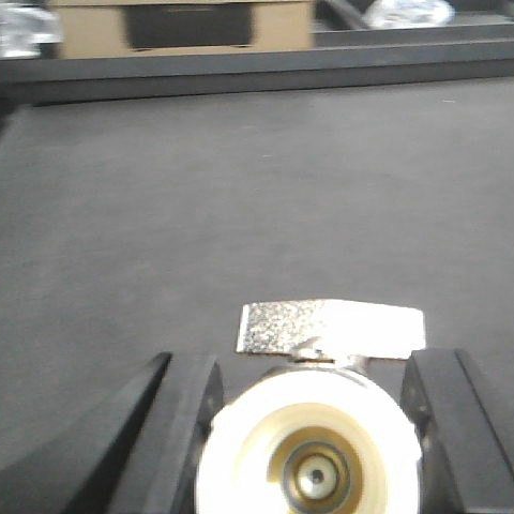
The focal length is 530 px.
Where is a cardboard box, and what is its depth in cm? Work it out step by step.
Pixel: (100, 27)
Edges: (63, 28), (310, 28)
Size in the image = 310 - 63 = 247 px
Real size ~ 44.9 cm
Distance from the camera = focal length * real size / size in the image = 530 * 44.9 / 247 = 96.3 cm
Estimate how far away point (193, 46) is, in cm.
100.6
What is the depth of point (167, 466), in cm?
7.9
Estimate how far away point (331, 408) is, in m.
0.104
